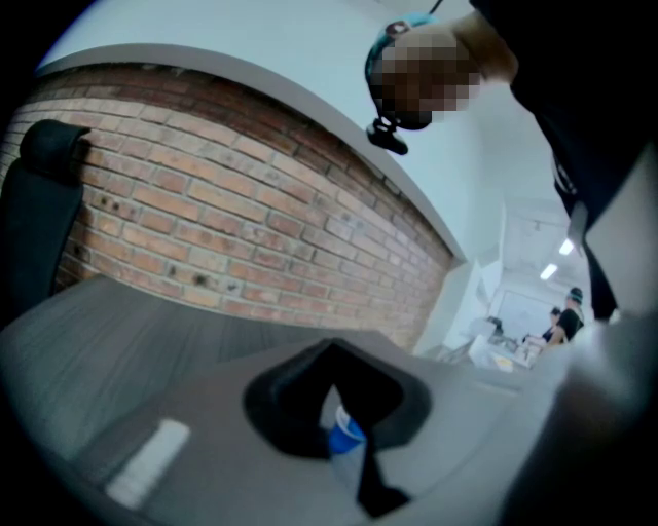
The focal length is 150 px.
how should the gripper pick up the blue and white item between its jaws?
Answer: Close slowly with light force and keep it upright, in case it's flimsy or holds something.
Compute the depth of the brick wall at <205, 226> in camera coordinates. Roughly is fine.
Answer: 34 centimetres or so.
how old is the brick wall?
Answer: Can't tell from a photo.
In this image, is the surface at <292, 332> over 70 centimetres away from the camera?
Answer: No.
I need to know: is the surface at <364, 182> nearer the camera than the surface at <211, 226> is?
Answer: No.
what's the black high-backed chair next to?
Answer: It's next to the brick wall, at the end of the grey table.
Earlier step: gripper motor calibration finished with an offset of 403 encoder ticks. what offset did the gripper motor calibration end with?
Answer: The calibration ended with an offset of 403 encoder ticks.
